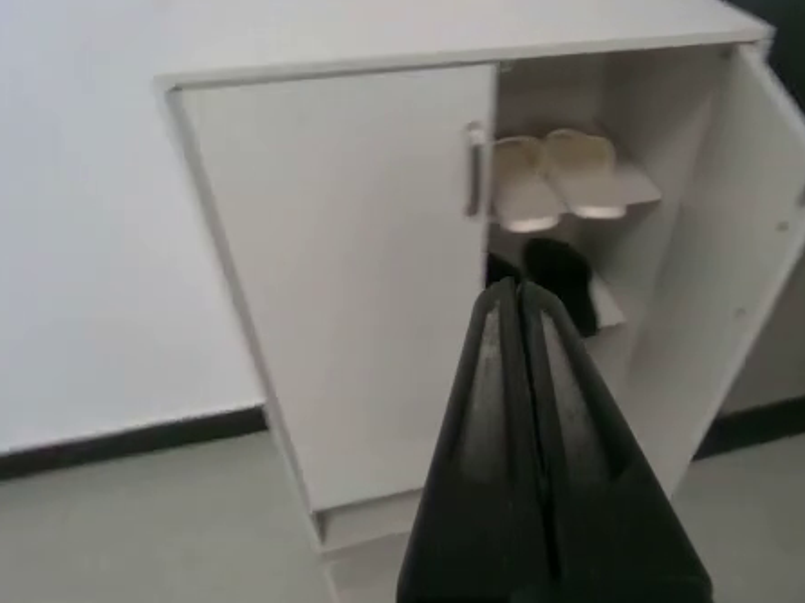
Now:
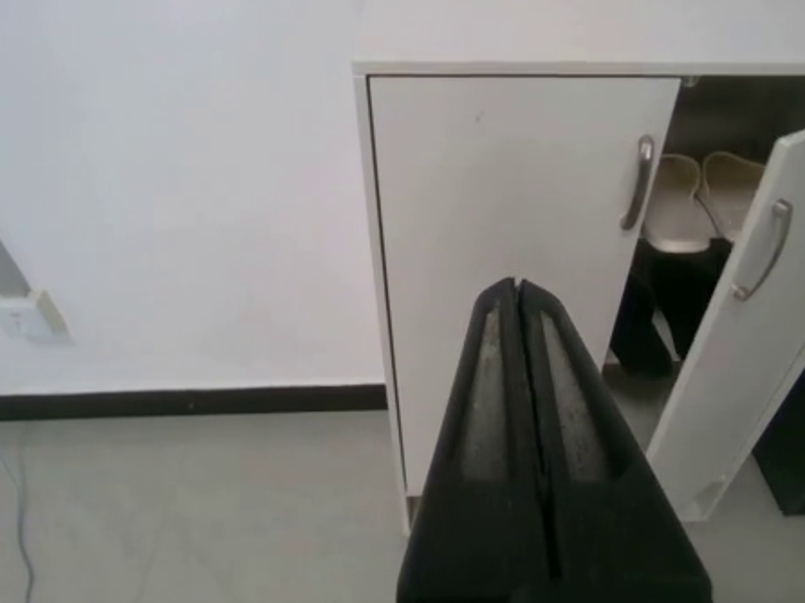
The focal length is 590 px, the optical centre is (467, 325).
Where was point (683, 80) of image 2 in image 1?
[499, 65]
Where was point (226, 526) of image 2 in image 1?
[125, 577]
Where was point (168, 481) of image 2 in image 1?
[53, 541]
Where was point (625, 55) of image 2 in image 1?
[437, 46]
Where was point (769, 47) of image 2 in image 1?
[575, 29]
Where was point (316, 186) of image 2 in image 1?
[167, 208]
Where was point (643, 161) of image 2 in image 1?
[474, 147]
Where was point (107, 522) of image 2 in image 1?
out of view
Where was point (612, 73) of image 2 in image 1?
[427, 65]
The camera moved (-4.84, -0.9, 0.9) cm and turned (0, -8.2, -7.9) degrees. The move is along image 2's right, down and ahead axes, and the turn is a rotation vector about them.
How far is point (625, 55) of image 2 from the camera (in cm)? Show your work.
In image 1: (437, 46)
Lens distortion: small
Without the rotation = (437, 46) rotated by (0, 8.2, 7.9) degrees = (560, 48)
Shift in x = 560 - 625 = -65 px
Pixels from centre = 560 - 467 = 93 px
Depth = (focal length * move right - pixels from centre * move ahead) / shift = (590 * (-4.84) - 93 * 0.9) / (-65) = (-2855.6 - 83.7) / (-65) = -2939.3 / (-65) = 45.2 cm
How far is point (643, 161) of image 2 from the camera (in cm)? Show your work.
In image 1: (474, 147)
Lens distortion: small
Without the rotation = (474, 147) rotated by (0, 8.2, 7.9) degrees = (584, 153)
Shift in x = 584 - 643 = -59 px
Pixels from centre = 584 - 467 = 117 px
Depth = (focal length * move right - pixels from centre * move ahead) / shift = (590 * (-4.84) - 117 * 0.9) / (-59) = (-2855.6 - 105.3) / (-59) = -2960.9 / (-59) = 50.2 cm
